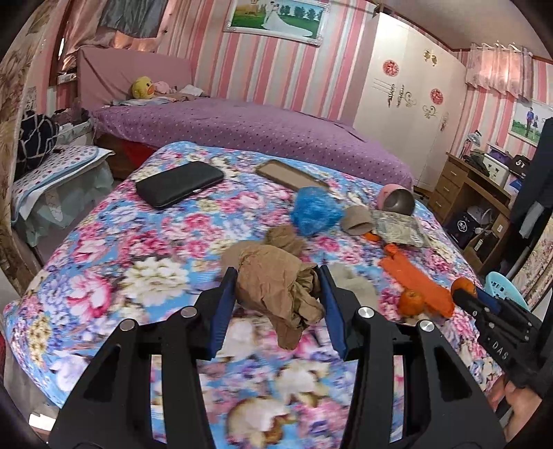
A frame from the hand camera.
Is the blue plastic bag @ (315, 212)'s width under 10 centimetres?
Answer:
Yes.
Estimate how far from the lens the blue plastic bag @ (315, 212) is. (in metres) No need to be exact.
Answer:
Looks like 0.26 metres.
